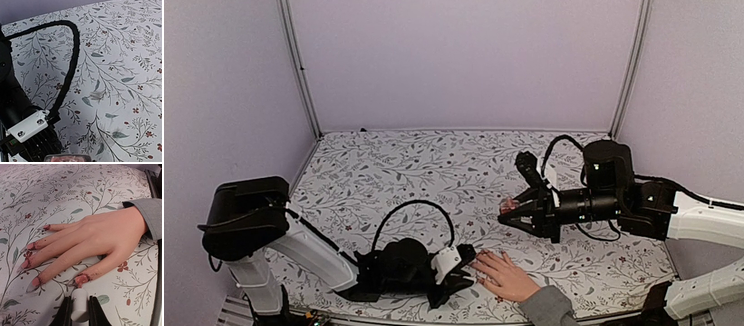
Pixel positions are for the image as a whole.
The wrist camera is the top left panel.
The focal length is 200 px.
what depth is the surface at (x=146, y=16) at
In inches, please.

24.5 inches

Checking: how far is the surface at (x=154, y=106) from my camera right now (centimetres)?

39.0 centimetres

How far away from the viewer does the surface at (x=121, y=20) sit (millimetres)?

611 millimetres

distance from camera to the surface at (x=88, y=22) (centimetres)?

61.2 centimetres

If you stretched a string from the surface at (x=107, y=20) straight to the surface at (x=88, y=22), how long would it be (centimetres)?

6.3 centimetres

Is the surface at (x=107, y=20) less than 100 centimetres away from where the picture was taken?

Yes

